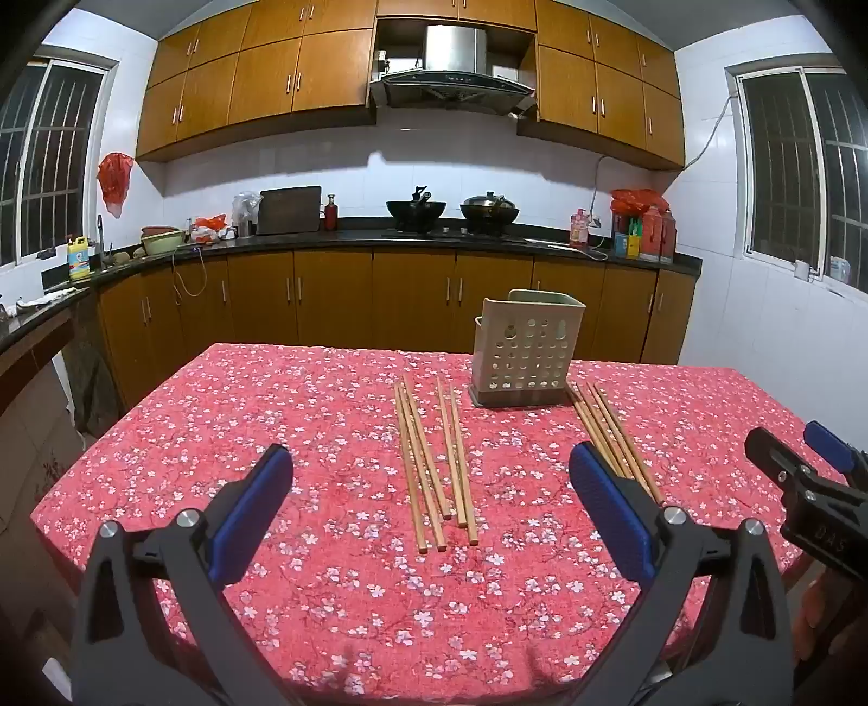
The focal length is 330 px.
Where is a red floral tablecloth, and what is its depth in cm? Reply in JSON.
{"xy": [244, 407], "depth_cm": 38.4}
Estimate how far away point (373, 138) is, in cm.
171.4
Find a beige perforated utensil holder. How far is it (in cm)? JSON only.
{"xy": [523, 353], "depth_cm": 40.9}
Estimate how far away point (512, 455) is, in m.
0.338
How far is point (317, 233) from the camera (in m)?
1.730
